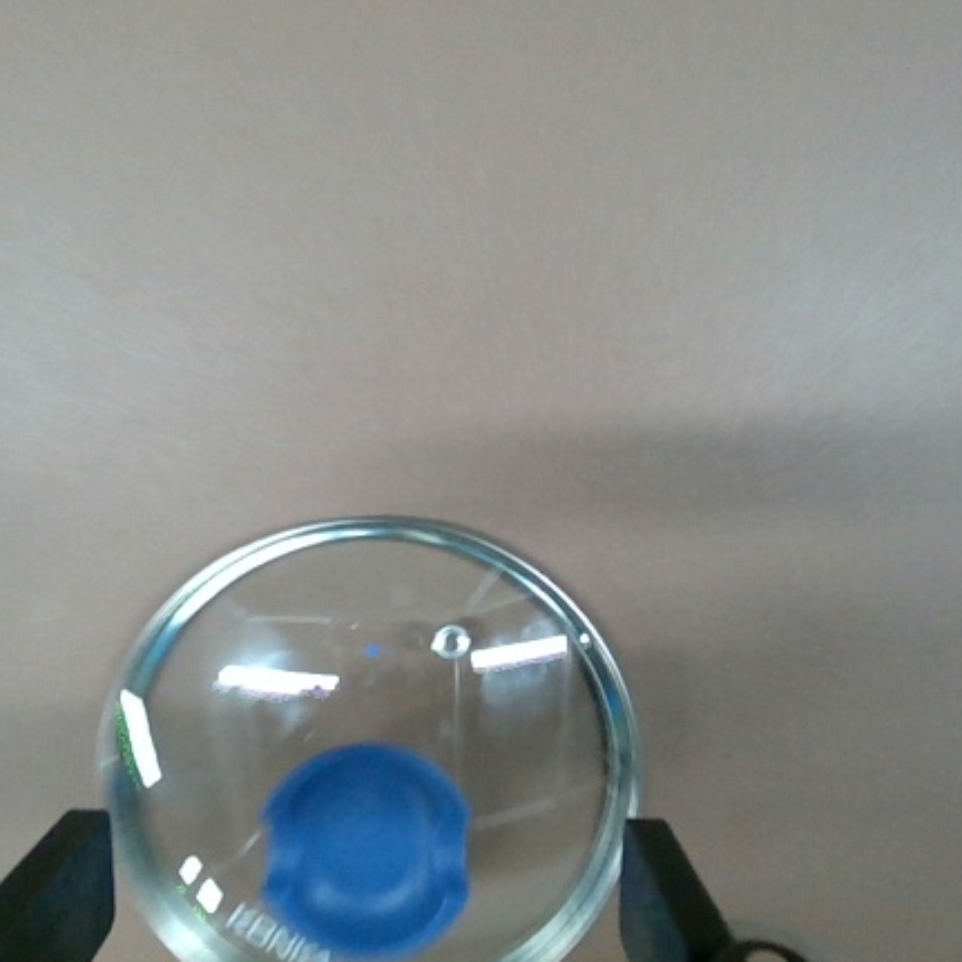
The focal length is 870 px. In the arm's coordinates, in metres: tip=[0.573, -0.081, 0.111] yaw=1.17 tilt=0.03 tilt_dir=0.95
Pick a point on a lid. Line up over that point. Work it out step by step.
Lid: pixel (367, 746)
Where the gripper would land: (375, 751)
Gap right in the picture ≈ -0.002 m
Gap up in the picture ≈ 0.000 m
Picture right, in the arm's axes = (cos(yaw), sin(yaw)) = (cos(1.17), sin(1.17)) = (0.390, 0.921)
Picture up, in the arm's axes = (-sin(yaw), cos(yaw)) = (-0.921, 0.390)
Move = gap right × picture right + gap up × picture up = -0.002 × (0.390, 0.921) + 0.000 × (-0.921, 0.390) = (-0.001, -0.002) m
Goal = tip + move = (0.573, -0.081) + (-0.001, -0.002) = (0.572, -0.083) m
Length of the move = √((-0.001)² + (-0.002)²) = 0.002 m
Lined up to begin with (within 0.02 m)? 0.002 < 0.02, so yes
